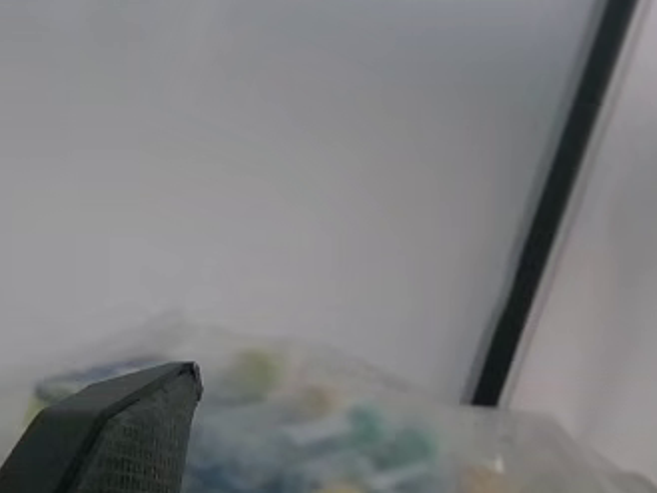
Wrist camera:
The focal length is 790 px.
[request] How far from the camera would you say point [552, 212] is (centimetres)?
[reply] 93.2cm
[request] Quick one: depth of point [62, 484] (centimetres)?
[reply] 6.8cm
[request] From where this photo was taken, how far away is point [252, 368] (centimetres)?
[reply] 52.3cm
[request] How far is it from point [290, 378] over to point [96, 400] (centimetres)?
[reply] 44.0cm
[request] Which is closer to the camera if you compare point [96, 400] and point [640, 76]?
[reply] point [96, 400]
